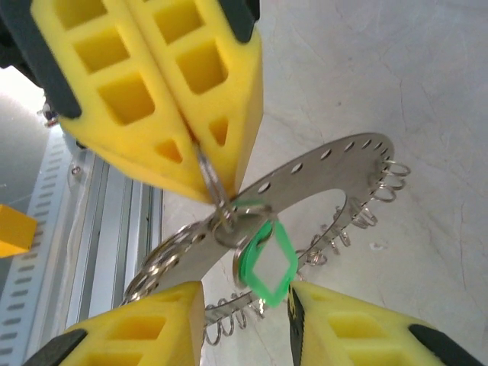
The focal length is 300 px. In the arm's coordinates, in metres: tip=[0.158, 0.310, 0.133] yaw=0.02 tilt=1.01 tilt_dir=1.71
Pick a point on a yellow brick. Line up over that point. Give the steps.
Yellow brick: at (17, 226)
Where the gripper would land: (281, 332)
Offset right in the picture: about -0.229 m
Offset up in the picture: about 0.089 m
Picture right, in the arm's axes = (cos(yaw), sin(yaw)) = (cos(0.02), sin(0.02)) = (1.000, 0.020)
Picture up, in the arm's axes = (-sin(yaw), cos(yaw)) = (-0.020, 1.000)
Move = offset right * picture right + offset up * picture up = -0.229 * (1.000, 0.020) + 0.089 * (-0.020, 1.000) = (-0.231, 0.084) m
Target = tip + move = (0.158, 0.310) + (-0.231, 0.084) = (-0.073, 0.394) m
Length of the move = sqrt((-0.231)^2 + 0.084^2) = 0.246 m
Lined up already (within 0.02 m)? 0.246 >= 0.02, so no
